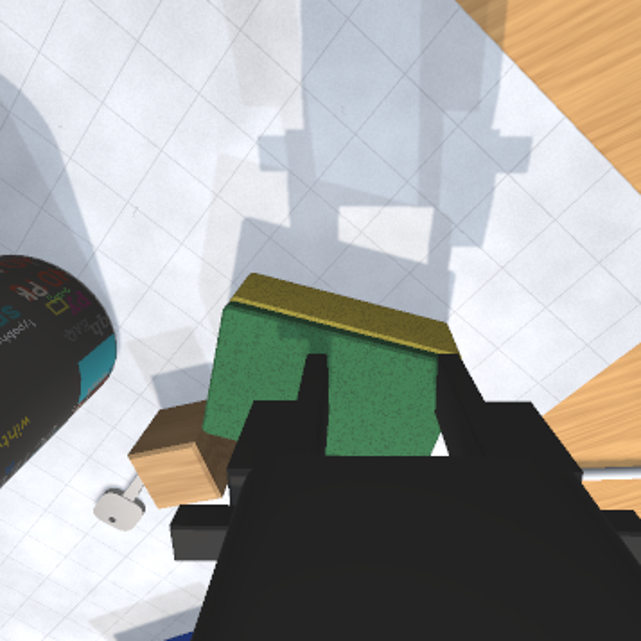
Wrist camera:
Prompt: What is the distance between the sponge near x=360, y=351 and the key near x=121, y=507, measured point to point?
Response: approximately 7.0 in

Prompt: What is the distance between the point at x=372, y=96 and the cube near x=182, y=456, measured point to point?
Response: approximately 6.3 in

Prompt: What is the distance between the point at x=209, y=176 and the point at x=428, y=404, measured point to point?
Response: approximately 4.7 in

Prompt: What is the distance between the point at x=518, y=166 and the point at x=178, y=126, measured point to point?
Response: approximately 5.0 in

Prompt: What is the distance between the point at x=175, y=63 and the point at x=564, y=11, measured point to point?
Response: approximately 5.2 in

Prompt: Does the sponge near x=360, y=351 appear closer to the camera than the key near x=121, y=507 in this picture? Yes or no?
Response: yes

